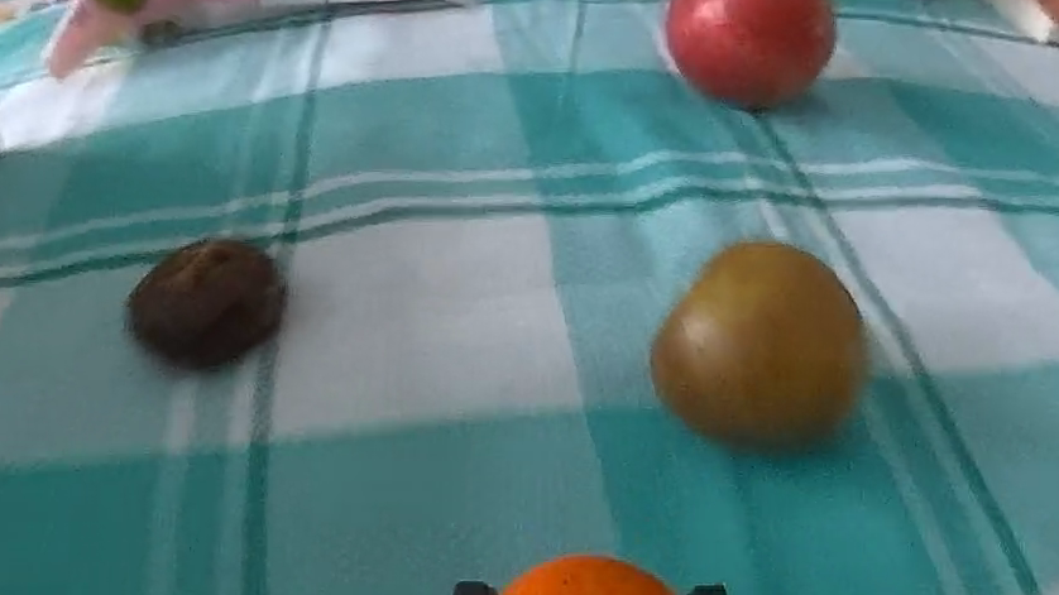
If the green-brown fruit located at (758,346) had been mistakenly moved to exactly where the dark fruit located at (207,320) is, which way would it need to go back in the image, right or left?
right

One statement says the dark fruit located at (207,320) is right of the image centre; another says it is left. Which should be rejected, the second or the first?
the first

